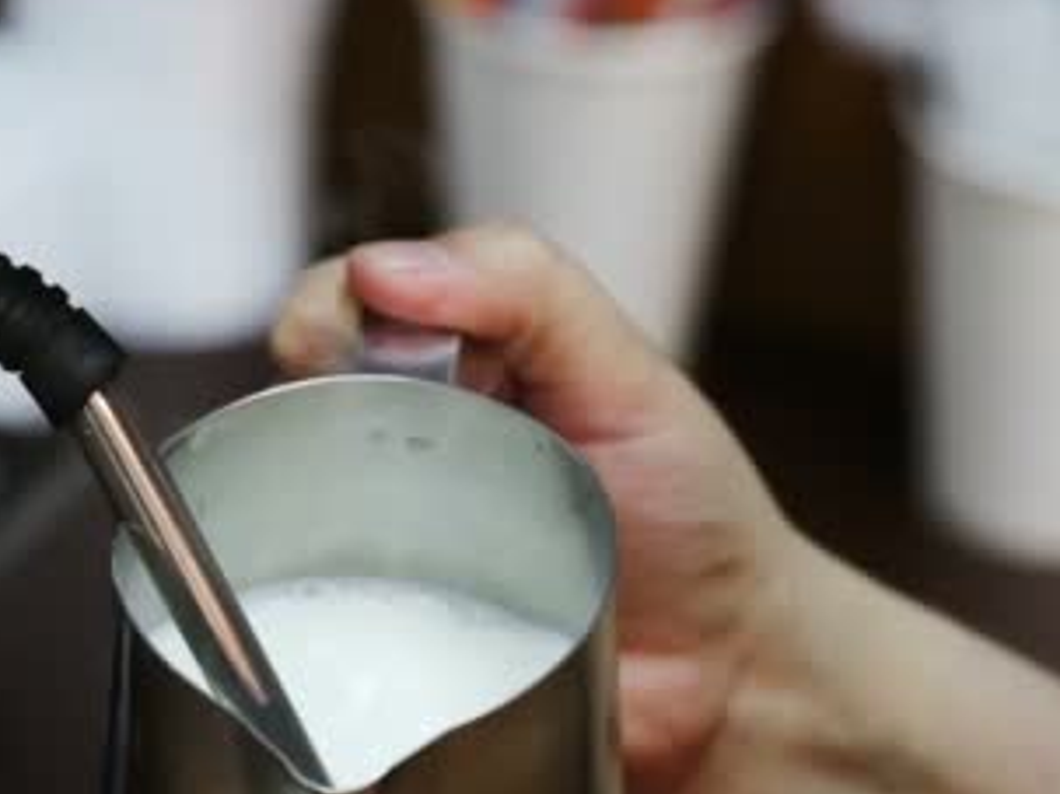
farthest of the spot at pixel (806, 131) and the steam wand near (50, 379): the spot at pixel (806, 131)
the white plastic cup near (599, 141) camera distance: 1087mm
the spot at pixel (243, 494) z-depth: 706mm
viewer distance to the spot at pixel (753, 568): 862mm
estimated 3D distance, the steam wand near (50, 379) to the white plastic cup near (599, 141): 474mm
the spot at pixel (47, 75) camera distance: 1123mm
